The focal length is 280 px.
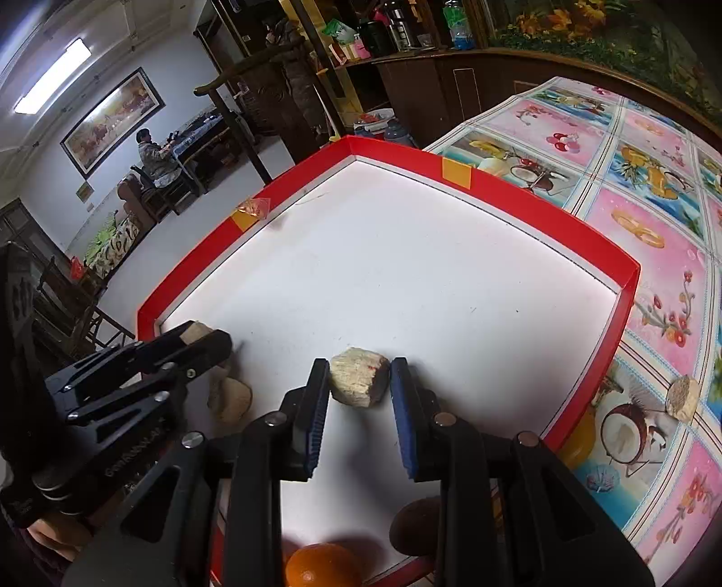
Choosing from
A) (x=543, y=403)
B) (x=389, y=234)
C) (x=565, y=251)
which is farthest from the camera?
(x=389, y=234)

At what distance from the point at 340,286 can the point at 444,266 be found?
0.210ft

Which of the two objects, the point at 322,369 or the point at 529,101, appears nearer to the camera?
the point at 322,369

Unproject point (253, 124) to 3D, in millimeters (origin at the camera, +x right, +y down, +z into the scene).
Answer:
(-1534, -2546, 3294)

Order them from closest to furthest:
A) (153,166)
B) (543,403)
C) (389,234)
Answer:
(543,403) → (389,234) → (153,166)

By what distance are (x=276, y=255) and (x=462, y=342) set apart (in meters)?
0.150

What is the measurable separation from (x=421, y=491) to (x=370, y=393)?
5.1 centimetres

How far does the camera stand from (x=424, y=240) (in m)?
0.171

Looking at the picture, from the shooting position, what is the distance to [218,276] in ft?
0.724

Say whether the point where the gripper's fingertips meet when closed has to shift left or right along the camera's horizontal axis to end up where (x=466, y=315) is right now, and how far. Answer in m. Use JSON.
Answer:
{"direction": "right", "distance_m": 0.055}

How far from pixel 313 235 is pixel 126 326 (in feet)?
9.066

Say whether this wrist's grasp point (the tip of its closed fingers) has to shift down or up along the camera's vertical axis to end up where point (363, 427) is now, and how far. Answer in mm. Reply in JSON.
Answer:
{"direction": "down", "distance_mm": 24}

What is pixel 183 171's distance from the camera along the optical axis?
271.5cm

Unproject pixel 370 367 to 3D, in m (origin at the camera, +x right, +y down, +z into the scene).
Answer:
(0.005, 0.029, 0.113)

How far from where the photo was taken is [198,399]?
0.517ft

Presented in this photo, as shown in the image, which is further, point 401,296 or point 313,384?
point 401,296

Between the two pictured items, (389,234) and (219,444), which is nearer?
(219,444)

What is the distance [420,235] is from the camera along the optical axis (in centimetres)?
17.5

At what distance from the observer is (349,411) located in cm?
12.6

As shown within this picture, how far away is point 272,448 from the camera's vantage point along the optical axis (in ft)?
0.217

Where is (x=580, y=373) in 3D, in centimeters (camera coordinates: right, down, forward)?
(10.7, 3.6, 9.8)

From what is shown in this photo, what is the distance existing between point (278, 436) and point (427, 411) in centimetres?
4.8

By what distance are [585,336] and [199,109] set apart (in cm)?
524.4

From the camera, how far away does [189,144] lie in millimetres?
2561

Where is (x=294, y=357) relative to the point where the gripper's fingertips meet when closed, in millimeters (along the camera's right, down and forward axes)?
(-37, -3, 23)

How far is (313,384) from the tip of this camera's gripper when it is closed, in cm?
3.5

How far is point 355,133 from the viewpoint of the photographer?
4.791 feet
